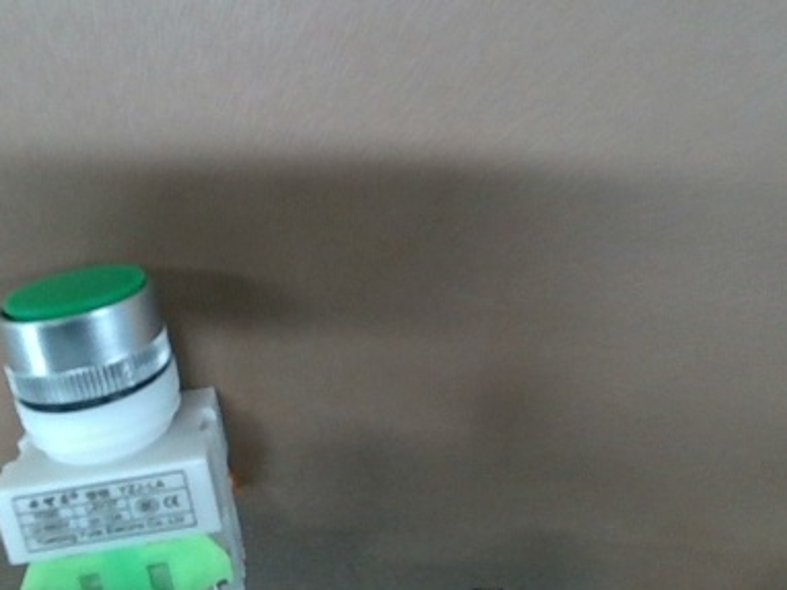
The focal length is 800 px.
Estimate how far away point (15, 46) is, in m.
0.127
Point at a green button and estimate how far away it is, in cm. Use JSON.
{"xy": [89, 287], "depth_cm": 13.0}
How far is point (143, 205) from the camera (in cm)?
13.7
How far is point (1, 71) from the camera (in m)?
0.128
